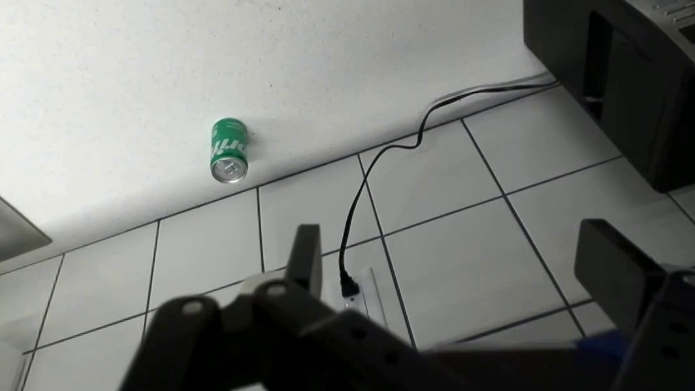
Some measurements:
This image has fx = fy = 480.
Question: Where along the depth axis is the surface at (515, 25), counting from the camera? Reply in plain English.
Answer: Seen from the camera, the surface at (515, 25) lies at a depth of 76.7 cm.

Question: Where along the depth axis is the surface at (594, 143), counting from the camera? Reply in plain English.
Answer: Seen from the camera, the surface at (594, 143) lies at a depth of 76.5 cm.

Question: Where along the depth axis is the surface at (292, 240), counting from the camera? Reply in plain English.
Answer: Seen from the camera, the surface at (292, 240) lies at a depth of 81.0 cm.

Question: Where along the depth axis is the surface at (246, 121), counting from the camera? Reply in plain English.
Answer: Seen from the camera, the surface at (246, 121) lies at a depth of 80.8 cm.

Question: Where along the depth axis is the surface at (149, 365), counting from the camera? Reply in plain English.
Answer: Seen from the camera, the surface at (149, 365) lies at a depth of 9.0 cm.

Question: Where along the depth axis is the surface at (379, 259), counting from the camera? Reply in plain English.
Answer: Seen from the camera, the surface at (379, 259) lies at a depth of 73.7 cm.

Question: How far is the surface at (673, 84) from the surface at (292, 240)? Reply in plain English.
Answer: The real-world distance between the surface at (673, 84) and the surface at (292, 240) is approximately 57.3 cm.

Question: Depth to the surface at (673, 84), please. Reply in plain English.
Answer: In camera coordinates, the surface at (673, 84) has a depth of 45.5 cm.

